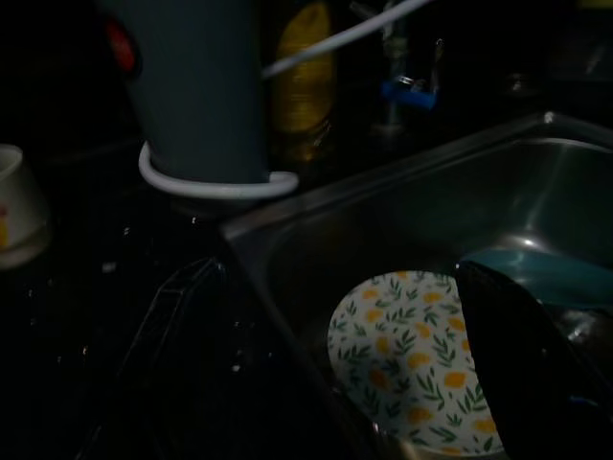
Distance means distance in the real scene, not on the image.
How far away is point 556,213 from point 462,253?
149mm

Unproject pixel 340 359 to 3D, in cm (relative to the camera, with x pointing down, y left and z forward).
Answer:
(12.1, -2.9, 34.8)

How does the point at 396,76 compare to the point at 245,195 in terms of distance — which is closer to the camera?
the point at 245,195

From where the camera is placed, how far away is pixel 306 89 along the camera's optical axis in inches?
17.11

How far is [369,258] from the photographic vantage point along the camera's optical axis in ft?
1.592

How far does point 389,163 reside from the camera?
0.485 m

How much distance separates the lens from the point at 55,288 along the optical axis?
0.316 meters

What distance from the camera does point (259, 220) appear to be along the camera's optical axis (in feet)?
1.372

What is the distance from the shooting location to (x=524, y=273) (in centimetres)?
58.8

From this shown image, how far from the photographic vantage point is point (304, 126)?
460 mm

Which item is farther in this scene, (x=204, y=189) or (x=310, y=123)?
(x=310, y=123)

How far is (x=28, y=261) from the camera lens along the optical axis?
13.58 inches

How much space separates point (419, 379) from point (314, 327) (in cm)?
12.1

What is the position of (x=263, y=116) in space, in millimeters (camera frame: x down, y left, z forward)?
(-105, 43, 371)

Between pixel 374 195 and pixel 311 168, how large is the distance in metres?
0.081

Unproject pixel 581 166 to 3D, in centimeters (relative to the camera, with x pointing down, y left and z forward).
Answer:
(-8.3, -38.4, 53.9)

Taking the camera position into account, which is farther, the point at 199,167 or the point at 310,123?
the point at 310,123

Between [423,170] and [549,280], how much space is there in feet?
0.886

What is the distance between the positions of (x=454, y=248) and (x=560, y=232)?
0.542 feet

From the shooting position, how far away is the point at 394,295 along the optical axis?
16.39 inches

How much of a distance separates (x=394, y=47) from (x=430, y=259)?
28.9 centimetres
